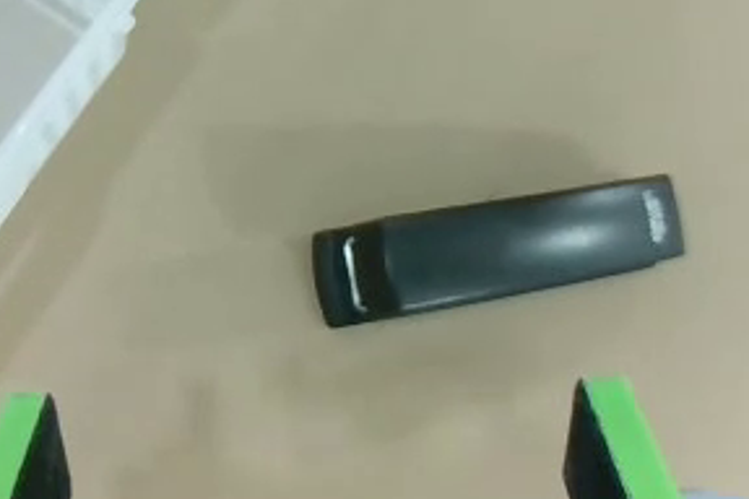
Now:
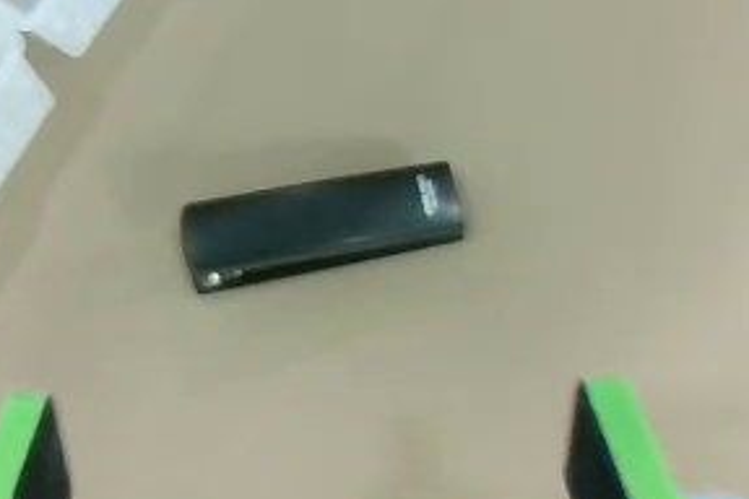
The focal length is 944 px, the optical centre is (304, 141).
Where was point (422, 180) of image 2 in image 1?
[649, 199]
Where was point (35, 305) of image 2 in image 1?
[95, 332]
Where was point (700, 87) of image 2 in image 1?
out of view
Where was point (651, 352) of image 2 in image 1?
out of view
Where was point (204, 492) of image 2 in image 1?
out of view
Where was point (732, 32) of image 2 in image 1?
out of view
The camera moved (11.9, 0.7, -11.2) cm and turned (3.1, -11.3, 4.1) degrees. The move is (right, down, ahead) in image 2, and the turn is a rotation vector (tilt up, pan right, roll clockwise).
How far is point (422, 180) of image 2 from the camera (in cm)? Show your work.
In image 1: (649, 199)
Lens distortion: too large to triangulate
Depth by eye ≈ 37.4 cm
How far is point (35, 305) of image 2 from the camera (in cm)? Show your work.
In image 1: (95, 332)
Lens distortion: too large to triangulate
Depth by eye ≈ 41.6 cm
